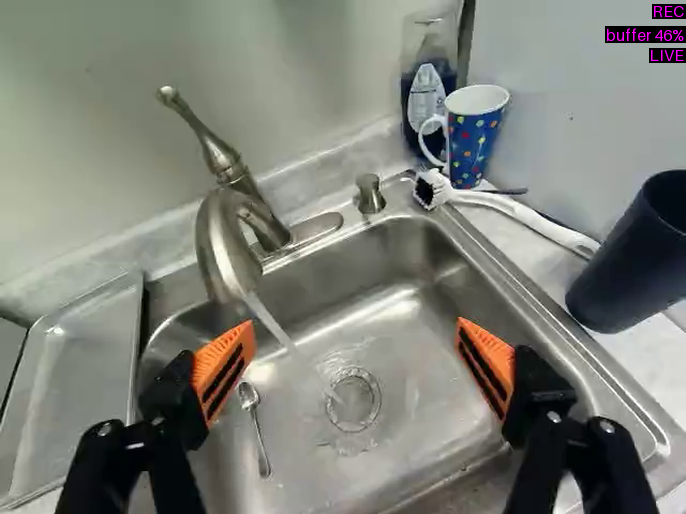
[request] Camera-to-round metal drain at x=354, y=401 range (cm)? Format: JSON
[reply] {"estimate_cm": 50.7}
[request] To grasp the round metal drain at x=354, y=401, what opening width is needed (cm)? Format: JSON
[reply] {"estimate_cm": 10.3}
